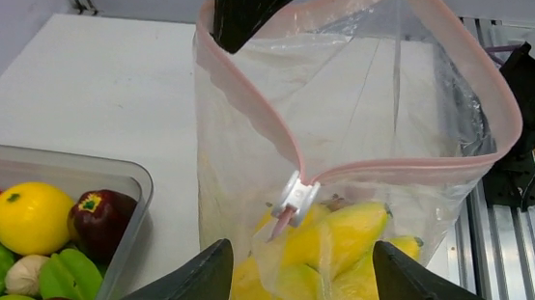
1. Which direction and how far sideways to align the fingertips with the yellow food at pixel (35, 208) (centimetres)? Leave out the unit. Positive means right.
-29
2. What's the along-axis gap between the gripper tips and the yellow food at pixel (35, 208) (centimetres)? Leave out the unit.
17
